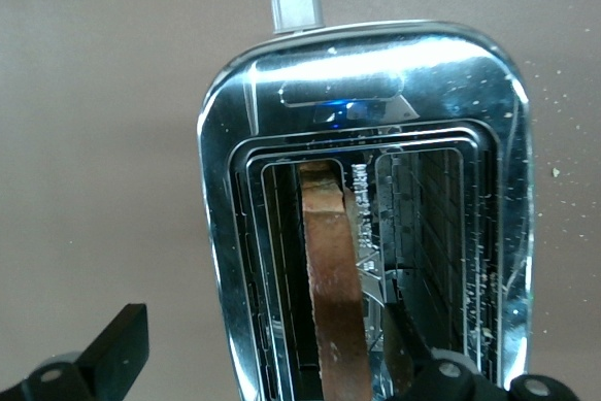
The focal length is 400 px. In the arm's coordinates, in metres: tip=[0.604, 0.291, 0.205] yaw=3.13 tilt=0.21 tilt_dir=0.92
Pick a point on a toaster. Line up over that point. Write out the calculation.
Toaster: pixel (366, 220)
Going straight down, the gripper lands at: (277, 277)
Offset right in the picture ≈ 0.042 m
Offset up in the picture ≈ 0.028 m
Picture right, in the arm's axes = (cos(yaw), sin(yaw)) = (cos(3.13), sin(3.13)) = (-1.000, 0.012)
Picture up, in the arm's axes = (-sin(yaw), cos(yaw)) = (-0.012, -1.000)
Move = offset right * picture right + offset up * picture up = 0.042 * (-1.000, 0.012) + 0.028 * (-0.012, -1.000) = (-0.042, -0.027) m
Goal = tip + move = (0.604, 0.291) + (-0.042, -0.027) = (0.562, 0.264) m
Length of the move = sqrt((-0.042)^2 + (-0.027)^2) = 0.050 m
Lined up before moving (within 0.02 m)? 0.050 >= 0.02, so no
